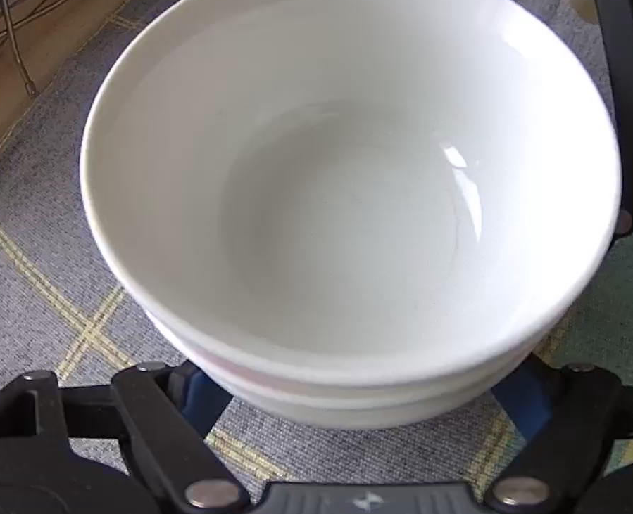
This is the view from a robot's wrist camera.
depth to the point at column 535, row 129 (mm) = 115
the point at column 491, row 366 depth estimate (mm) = 76
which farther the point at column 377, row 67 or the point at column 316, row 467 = point at column 316, row 467
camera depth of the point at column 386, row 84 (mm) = 137
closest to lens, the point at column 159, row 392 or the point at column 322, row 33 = point at column 159, row 392
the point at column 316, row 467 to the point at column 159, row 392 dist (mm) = 89
